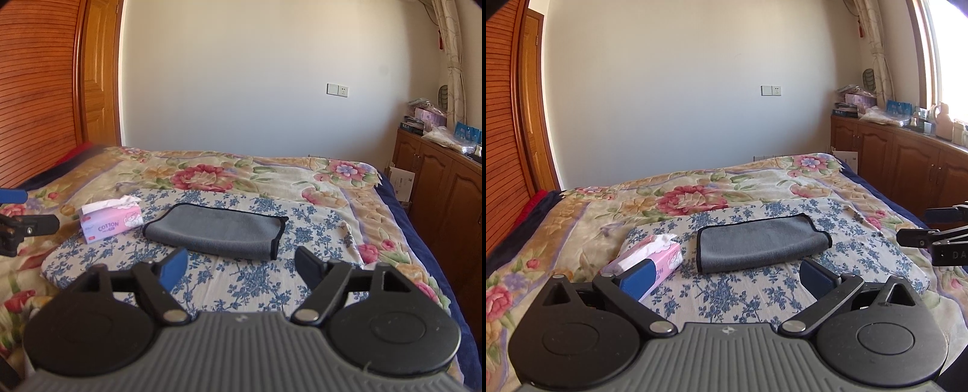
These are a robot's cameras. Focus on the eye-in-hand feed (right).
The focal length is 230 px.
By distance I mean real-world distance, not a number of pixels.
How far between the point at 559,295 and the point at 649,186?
932mm

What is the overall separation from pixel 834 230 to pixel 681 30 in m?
1.701

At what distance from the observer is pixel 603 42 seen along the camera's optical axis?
45.98 inches

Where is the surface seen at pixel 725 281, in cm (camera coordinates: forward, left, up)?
(40.8, 0.8, -13.8)

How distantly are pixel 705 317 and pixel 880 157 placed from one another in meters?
1.508

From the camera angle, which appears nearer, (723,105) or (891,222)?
(891,222)

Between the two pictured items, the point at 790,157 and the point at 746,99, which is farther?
the point at 746,99

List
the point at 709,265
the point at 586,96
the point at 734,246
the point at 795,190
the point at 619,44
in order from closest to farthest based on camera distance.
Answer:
the point at 709,265 < the point at 734,246 < the point at 795,190 < the point at 619,44 < the point at 586,96

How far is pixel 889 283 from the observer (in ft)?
0.253

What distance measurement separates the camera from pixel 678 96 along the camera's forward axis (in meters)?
1.510

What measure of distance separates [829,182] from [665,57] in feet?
4.709

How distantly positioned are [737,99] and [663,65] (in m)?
0.641

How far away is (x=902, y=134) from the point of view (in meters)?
1.003

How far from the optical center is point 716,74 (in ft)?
4.866

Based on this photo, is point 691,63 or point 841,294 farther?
point 691,63

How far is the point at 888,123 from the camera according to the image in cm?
112.6

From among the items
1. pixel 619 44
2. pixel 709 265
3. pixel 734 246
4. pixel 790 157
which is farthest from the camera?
pixel 619 44

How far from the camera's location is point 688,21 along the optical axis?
48.82 inches

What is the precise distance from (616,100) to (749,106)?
3.434ft

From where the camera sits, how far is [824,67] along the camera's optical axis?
154.1 cm

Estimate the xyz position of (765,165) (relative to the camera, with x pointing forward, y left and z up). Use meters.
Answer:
(1.048, -0.176, 0.204)

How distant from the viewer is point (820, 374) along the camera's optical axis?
0.130ft

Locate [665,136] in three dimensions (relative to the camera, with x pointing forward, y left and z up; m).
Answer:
(1.629, 0.492, 0.558)
